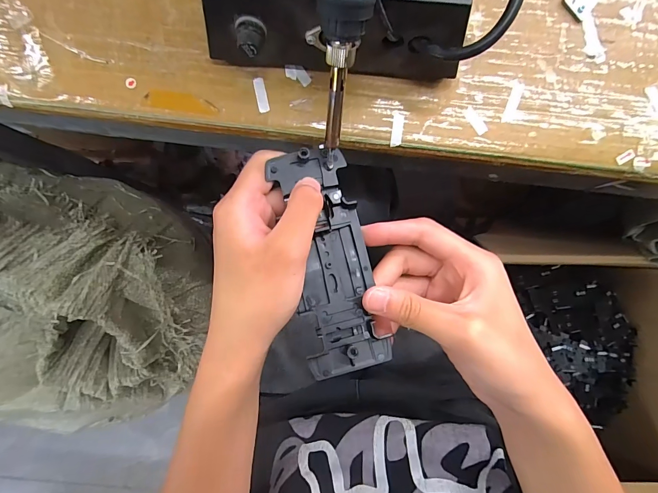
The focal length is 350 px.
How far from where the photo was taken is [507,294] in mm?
192

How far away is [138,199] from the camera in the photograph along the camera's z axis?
1.543 ft

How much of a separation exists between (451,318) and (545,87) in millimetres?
146

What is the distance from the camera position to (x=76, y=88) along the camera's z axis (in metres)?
0.207

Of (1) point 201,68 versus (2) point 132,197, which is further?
(2) point 132,197

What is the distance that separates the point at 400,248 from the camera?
21.4 centimetres

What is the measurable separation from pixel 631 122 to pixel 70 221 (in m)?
0.510

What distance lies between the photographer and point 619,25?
203mm

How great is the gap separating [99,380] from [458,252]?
1.479ft

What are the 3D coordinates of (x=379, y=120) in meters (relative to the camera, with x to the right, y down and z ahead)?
(0.030, -0.074, 0.206)

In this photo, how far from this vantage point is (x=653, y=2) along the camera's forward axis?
0.668ft

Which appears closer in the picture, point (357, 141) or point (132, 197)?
point (357, 141)

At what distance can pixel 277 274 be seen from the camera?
173 mm

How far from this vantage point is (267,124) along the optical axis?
0.685ft

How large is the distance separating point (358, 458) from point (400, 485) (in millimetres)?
37

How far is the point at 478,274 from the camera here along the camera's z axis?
18.9 cm

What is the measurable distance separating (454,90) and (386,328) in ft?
0.475

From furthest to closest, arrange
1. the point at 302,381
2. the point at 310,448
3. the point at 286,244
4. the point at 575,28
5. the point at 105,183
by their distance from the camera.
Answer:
the point at 105,183
the point at 302,381
the point at 310,448
the point at 575,28
the point at 286,244

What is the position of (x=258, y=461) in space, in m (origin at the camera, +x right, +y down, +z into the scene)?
(-0.058, 0.178, 0.292)

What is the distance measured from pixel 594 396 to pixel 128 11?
1004 mm

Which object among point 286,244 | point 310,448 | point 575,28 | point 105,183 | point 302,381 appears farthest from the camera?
point 105,183

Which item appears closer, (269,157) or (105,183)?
(269,157)

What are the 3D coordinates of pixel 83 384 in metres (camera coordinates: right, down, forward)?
(-0.292, 0.164, 0.420)
